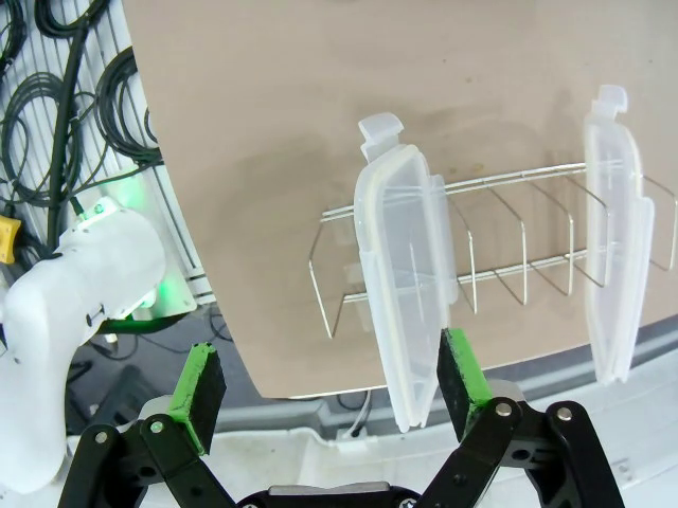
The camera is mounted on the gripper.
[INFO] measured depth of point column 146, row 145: 19in
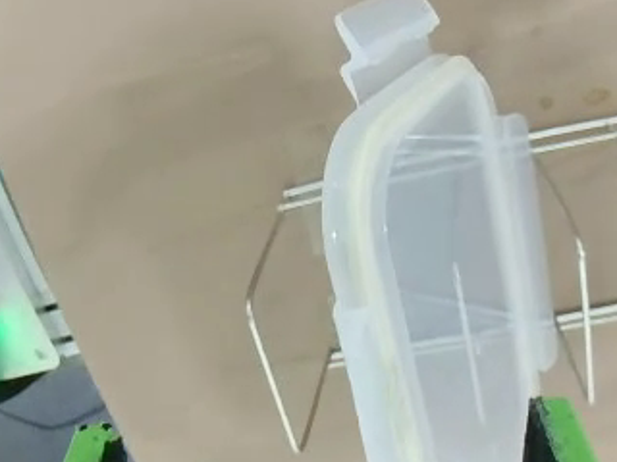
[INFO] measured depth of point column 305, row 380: 14in
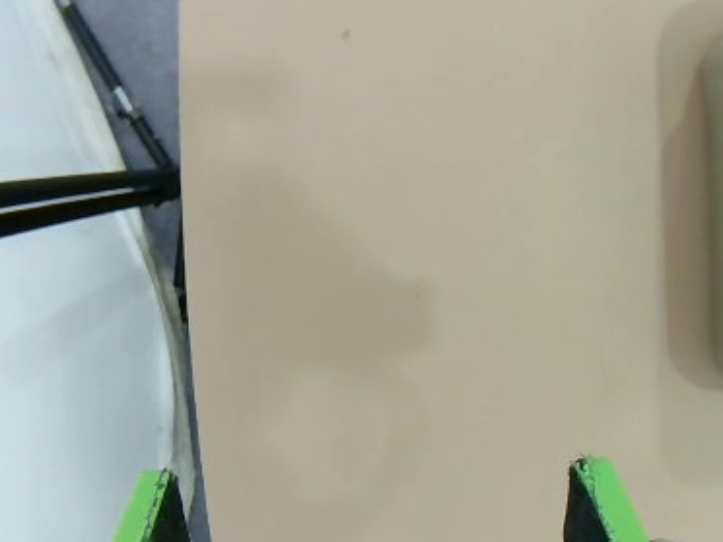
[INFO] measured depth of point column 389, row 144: 12in
